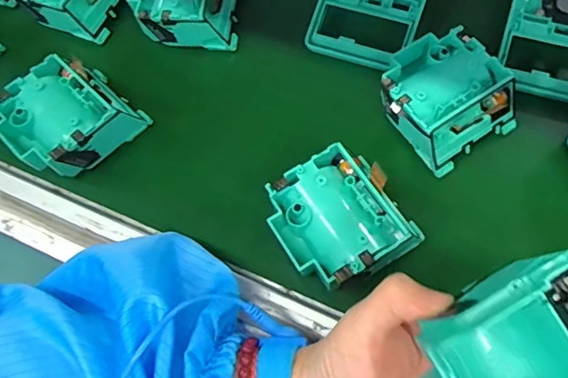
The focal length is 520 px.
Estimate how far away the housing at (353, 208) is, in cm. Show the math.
Endpoints: (303, 163), (373, 274)
Real size ≈ 8.2 cm
Size in the image = √((373 - 303)² + (274 - 163)²) = 131 px
Depth = focal length · real size / size in the image = 520 · 8.2 / 131 = 32.5 cm
